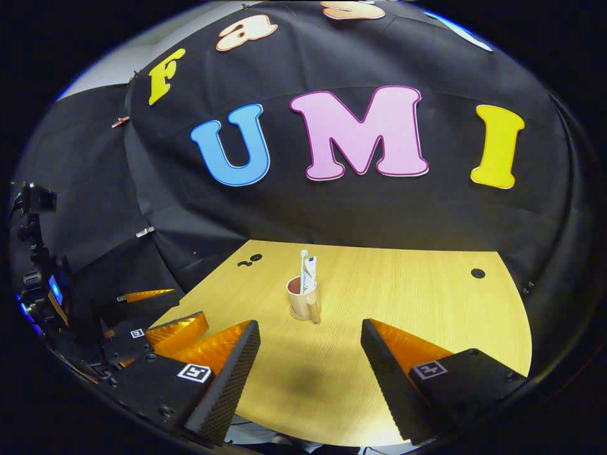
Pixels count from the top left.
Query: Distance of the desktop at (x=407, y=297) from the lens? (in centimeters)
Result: approximately 52.5 cm
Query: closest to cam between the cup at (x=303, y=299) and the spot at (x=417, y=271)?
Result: the cup at (x=303, y=299)
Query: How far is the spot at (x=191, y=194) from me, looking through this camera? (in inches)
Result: approximately 34.3 in
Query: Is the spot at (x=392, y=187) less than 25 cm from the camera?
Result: no
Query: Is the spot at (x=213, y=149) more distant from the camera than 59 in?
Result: no
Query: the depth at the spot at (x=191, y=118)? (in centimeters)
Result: approximately 60.8 cm
